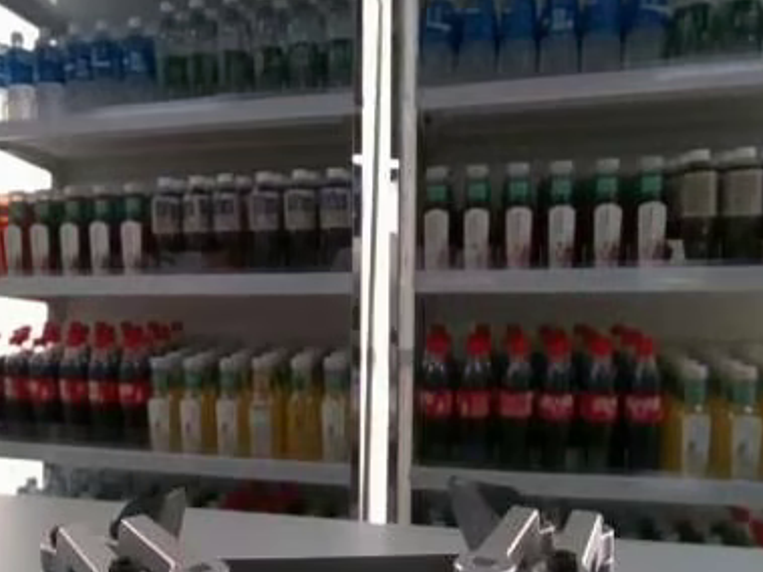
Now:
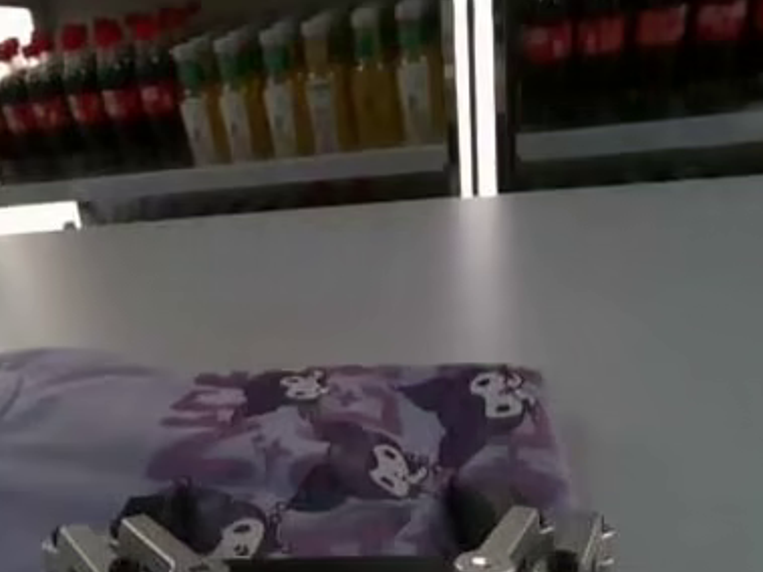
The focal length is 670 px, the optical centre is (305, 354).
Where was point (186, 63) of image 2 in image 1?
[159, 371]
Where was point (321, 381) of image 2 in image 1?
out of view
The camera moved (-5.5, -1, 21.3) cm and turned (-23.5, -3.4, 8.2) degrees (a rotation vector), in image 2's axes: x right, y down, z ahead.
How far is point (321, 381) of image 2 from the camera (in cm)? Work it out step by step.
In image 1: out of view, so can't triangulate
Estimated depth: about 29.6 cm
